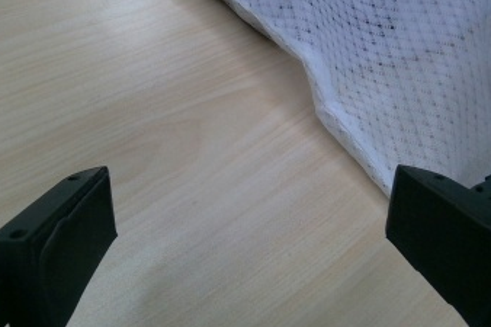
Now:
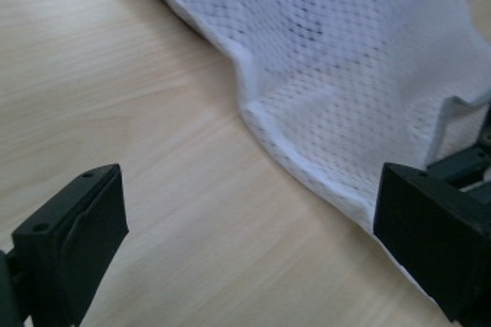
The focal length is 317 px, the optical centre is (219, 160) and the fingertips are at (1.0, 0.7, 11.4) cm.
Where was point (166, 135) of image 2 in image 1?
[236, 137]
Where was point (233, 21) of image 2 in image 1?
[299, 21]
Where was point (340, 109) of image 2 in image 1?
[425, 107]
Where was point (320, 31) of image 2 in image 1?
[392, 25]
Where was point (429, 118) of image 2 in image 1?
out of view
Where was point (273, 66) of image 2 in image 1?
[343, 63]
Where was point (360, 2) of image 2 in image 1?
out of view
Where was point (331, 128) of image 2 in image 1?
[417, 128]
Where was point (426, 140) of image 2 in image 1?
out of view
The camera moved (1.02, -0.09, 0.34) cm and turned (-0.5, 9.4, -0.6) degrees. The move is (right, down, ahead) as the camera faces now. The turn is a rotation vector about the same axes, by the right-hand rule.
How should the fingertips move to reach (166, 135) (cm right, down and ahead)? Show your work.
Same point in image 1: (236, 137)
Lens distortion: small
With the camera's turn undone = (236, 137) rotated by (0.5, -9.4, 0.6) degrees = (184, 134)
Shift in x = 184 - 166 = 18 px
Pixels from centre = 184 - 219 = -35 px
Depth = (focal length * move right - pixels from centre * move ahead) / shift = (317 * 1.02 - (-35) * 0.34) / 18 = (323.34 - (-11.9)) / 18 = 335.24 / 18 = 18.6 cm
Right of the camera = (x - centre x) * depth / focal length = (166 - 219) * 18.6 / 317 = -3.1 cm
Down from the camera = (y - centre y) * depth / focal length = (135 - 160) * 18.6 / 317 = -1.5 cm
Offset = (right, down, depth) - fingertips = (-3.1, -1.5, 18.6) - (1.0, 0.7, 11.4) = (-4.1, -2.2, 7.2) cm
Between the fingers? no
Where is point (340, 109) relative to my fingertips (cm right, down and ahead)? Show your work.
Same point in image 1: (425, 107)
Lens distortion: small, but the parallax is too slight for a reliable depth
Depth by eye: about 21.0 cm
Right of the camera = (x - centre x) * depth / focal length = (340 - 219) * 21.0 / 317 = 8.0 cm
Down from the camera = (y - centre y) * depth / focal length = (109 - 160) * 21.0 / 317 = -3.4 cm
Offset = (right, down, depth) - fingertips = (8.0, -3.4, 21.0) - (1.0, 0.7, 11.4) = (7.0, -4.1, 9.6) cm
Between the fingers? no
